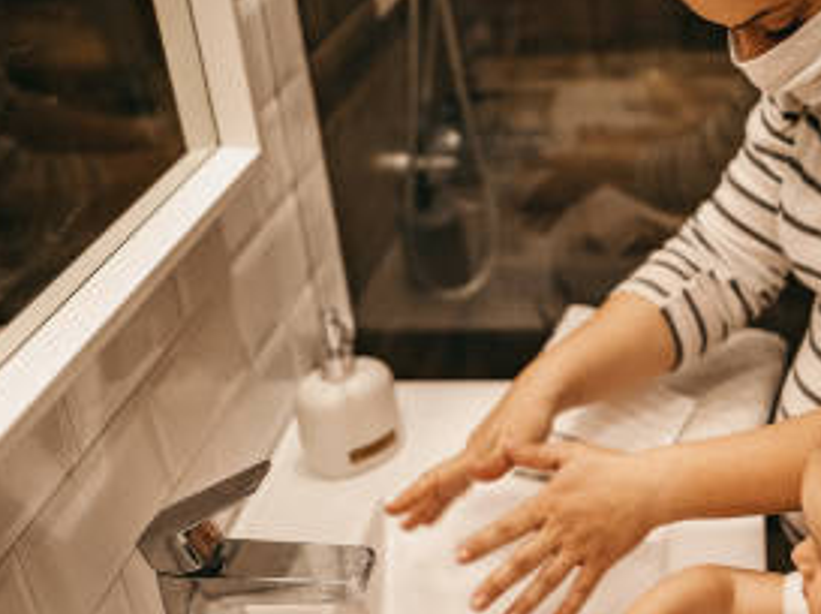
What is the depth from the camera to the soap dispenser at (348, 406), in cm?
115.9
